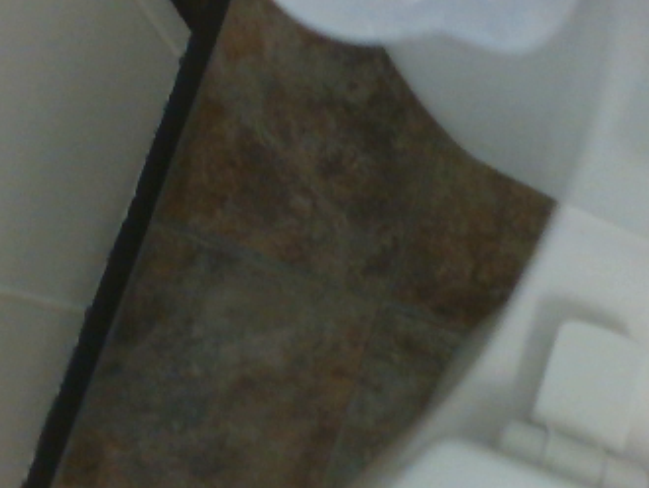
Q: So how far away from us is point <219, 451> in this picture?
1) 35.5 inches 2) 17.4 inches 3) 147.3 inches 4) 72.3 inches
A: 1
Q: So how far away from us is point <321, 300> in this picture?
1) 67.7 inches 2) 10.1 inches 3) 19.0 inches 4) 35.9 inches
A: 4
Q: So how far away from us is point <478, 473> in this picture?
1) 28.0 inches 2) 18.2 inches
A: 2
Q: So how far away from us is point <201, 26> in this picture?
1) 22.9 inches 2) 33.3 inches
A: 2
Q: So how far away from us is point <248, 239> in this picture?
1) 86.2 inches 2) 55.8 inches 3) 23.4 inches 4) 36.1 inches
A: 4
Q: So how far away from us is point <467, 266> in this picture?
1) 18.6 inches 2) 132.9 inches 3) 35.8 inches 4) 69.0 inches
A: 3
